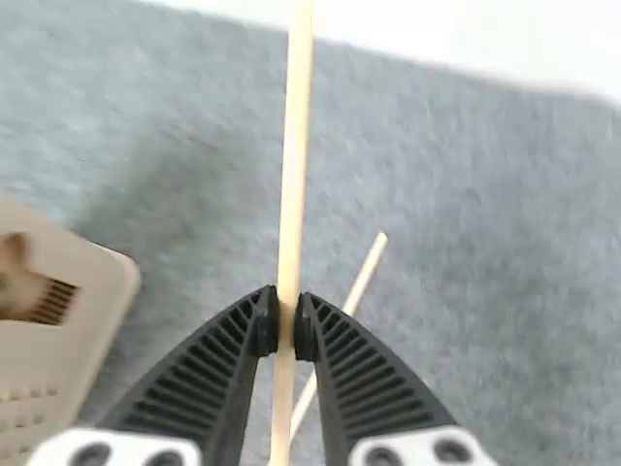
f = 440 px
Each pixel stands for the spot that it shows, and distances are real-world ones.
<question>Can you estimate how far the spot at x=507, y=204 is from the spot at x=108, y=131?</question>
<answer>11.6 inches</answer>
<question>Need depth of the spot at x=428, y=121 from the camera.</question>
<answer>12.8 inches</answer>
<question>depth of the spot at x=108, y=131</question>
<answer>13.0 inches</answer>
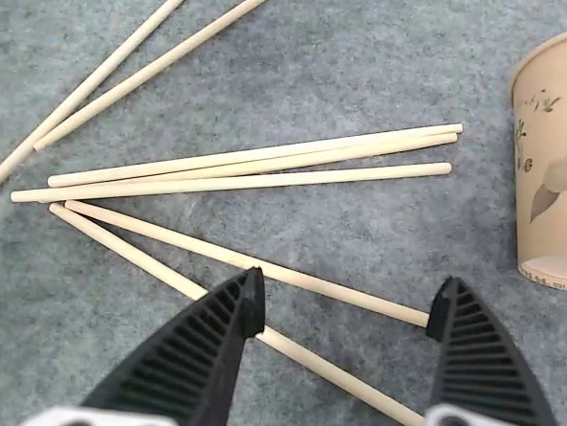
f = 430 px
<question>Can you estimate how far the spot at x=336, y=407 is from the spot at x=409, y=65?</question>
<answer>6.6 inches</answer>
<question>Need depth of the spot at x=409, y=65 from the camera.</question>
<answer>8.9 inches</answer>
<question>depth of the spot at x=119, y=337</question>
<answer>6.6 inches</answer>
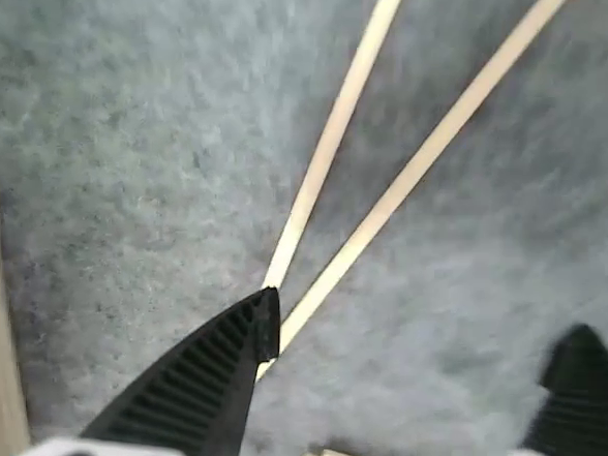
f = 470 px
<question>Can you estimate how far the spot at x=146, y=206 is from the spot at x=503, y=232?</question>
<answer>4.5 inches</answer>
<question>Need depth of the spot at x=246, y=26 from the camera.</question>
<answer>5.4 inches</answer>
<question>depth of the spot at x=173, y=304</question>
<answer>6.4 inches</answer>
